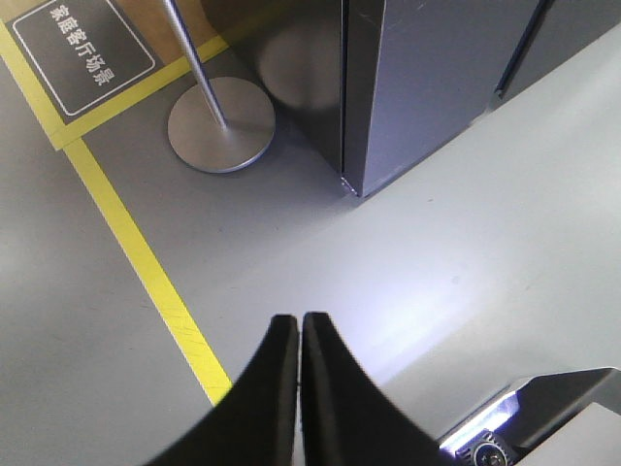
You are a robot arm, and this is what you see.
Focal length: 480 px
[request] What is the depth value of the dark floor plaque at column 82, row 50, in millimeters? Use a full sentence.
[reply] Along the camera's viewing axis, the dark floor plaque at column 82, row 50 is 1315 mm out.
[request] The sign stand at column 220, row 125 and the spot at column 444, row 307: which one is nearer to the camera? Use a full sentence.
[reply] Between the spot at column 444, row 307 and the sign stand at column 220, row 125, the nearer to the camera turns out to be the spot at column 444, row 307.
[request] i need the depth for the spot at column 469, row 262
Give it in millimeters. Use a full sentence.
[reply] From the viewpoint of this photo, the spot at column 469, row 262 is 1048 mm away.
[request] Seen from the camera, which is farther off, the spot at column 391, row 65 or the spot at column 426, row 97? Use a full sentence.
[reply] Between the spot at column 391, row 65 and the spot at column 426, row 97, the object deeper in the scene is the spot at column 426, row 97.
